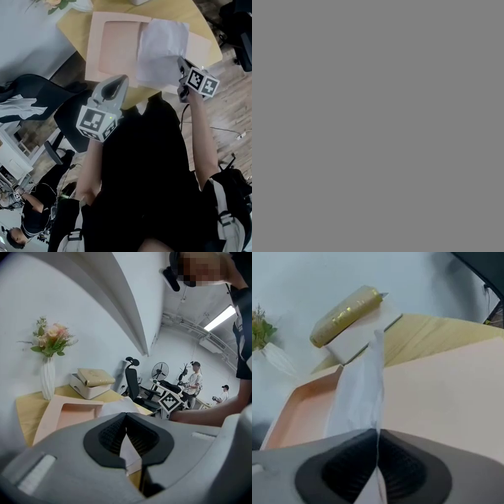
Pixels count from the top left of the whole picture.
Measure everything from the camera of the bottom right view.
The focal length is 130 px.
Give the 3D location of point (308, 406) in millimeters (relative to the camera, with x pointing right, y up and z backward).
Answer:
(-200, -84, -340)

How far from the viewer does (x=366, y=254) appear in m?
0.40

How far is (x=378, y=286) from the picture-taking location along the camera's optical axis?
0.49 meters

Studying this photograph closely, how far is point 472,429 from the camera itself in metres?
0.12

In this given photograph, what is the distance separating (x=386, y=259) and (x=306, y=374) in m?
0.62

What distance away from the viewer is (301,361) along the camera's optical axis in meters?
0.51

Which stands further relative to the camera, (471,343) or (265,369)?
(265,369)

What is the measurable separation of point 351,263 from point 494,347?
56.9cm

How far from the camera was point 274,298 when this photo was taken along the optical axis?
347 mm

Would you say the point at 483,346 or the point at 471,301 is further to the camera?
the point at 471,301

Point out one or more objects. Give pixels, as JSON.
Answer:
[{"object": "sheet", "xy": [359, 387]}]

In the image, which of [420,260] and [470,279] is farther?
[470,279]

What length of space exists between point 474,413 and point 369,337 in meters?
0.33

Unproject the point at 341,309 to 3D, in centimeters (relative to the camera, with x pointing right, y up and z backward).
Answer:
(-10.4, 19.2, -32.0)

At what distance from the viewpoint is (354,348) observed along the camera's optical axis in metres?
0.37

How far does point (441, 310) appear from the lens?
0.70m

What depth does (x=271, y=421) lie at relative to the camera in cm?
56.1

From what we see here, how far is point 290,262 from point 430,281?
70.0 centimetres
